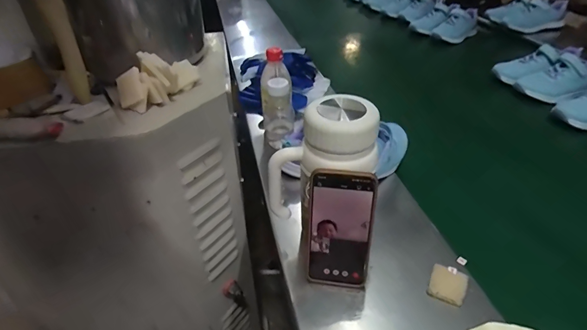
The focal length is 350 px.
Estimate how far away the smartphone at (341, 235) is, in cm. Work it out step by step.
Opposite edges: (344, 171), (335, 285)
Physical size across the line of sight ≈ 13.9 cm
Size in the image = √((344 - 335)² + (285 - 171)²) = 114 px
Depth = focal length · physical size / size in the image = 350 · 13.9 / 114 = 42.7 cm
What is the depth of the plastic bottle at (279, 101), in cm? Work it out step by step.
Opposite edges: (271, 46), (280, 141)
Physical size across the line of sight ≈ 18.4 cm
Size in the image = √((280 - 271)² + (141 - 46)²) = 95 px
Depth = focal length · physical size / size in the image = 350 · 18.4 / 95 = 67.8 cm
